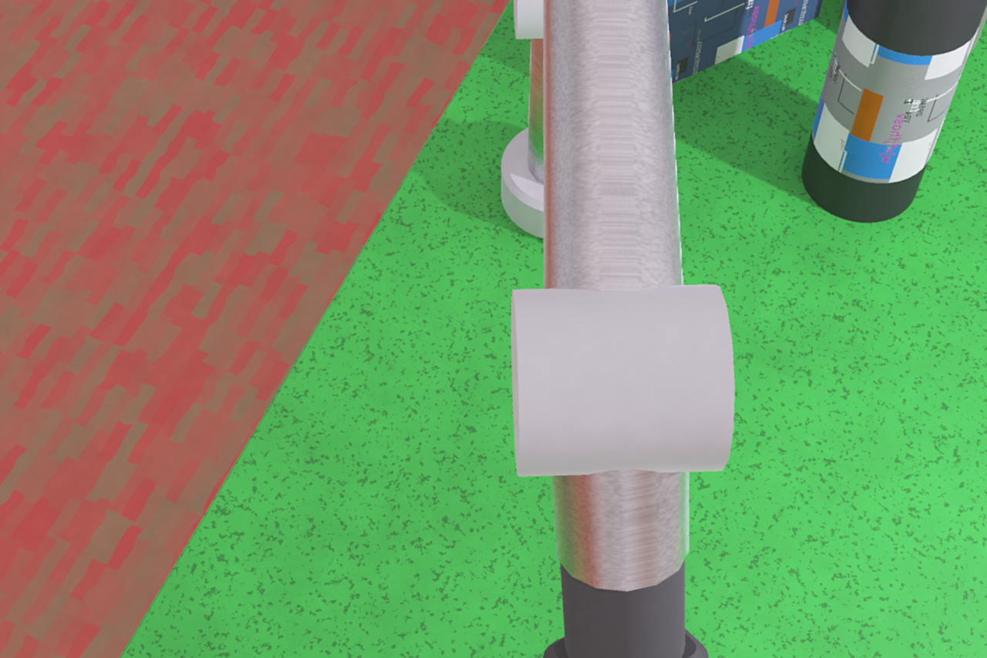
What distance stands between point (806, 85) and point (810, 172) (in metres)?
0.10

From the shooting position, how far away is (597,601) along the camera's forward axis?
0.49 metres

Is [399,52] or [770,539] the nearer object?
[770,539]

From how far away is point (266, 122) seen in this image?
85.39 inches

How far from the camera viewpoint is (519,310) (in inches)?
17.63

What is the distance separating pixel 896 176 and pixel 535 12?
10.62 inches

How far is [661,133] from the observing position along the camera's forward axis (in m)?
0.50

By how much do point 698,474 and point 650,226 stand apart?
1.278ft

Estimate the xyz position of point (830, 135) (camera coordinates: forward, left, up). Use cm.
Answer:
(90.2, -20.8, 12.0)

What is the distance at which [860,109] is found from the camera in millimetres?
866

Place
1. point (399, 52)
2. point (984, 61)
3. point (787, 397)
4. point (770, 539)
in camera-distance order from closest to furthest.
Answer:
1. point (770, 539)
2. point (787, 397)
3. point (984, 61)
4. point (399, 52)

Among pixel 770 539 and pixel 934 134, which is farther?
pixel 934 134

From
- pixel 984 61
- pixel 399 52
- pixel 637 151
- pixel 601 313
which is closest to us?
pixel 601 313

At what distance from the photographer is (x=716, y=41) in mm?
1001

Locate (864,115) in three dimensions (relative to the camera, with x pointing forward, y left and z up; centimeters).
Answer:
(86.7, -22.1, 12.7)

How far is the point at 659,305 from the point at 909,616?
415mm

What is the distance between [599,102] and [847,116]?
1.397 ft

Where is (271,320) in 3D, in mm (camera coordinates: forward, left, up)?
(1966, 300, 11)

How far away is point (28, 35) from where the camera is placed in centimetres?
227.2

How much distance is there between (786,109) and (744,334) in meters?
0.19

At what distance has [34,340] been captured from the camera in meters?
1.95

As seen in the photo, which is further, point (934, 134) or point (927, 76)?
point (934, 134)

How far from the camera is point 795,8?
1.02 meters
